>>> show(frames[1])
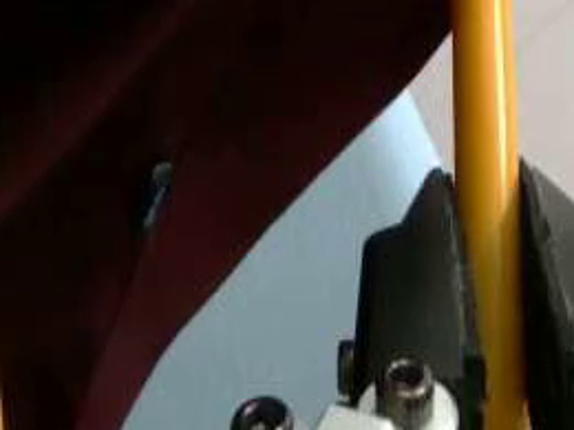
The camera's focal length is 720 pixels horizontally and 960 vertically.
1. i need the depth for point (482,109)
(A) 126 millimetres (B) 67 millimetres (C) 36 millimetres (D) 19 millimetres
A
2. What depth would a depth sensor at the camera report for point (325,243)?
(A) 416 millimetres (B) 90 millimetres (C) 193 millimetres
A
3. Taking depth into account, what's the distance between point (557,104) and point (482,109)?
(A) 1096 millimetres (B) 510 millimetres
B
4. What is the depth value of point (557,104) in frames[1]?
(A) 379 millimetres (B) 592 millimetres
B
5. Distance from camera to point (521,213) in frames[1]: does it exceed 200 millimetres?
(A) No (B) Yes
A
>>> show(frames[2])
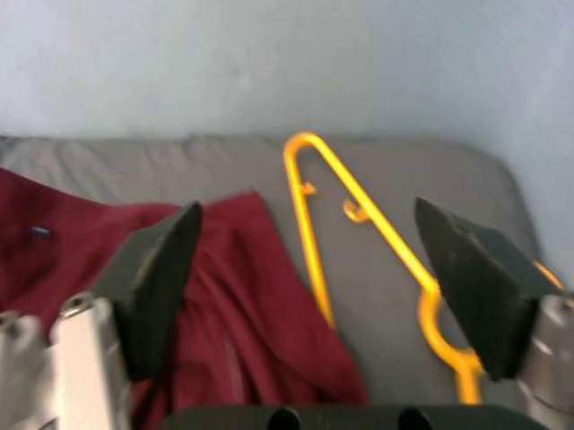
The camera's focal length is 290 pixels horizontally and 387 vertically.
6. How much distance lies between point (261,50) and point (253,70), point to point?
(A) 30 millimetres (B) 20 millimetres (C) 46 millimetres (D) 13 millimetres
A
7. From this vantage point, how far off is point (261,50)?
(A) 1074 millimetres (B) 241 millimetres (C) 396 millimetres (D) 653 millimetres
C
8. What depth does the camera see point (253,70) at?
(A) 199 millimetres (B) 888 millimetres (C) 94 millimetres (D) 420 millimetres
D
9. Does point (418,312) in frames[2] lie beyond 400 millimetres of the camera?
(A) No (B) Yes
A
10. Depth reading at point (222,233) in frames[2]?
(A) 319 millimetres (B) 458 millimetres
A
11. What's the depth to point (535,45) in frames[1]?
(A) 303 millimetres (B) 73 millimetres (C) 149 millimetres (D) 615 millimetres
D
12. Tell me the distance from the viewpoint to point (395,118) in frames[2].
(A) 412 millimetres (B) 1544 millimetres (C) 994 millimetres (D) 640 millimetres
A
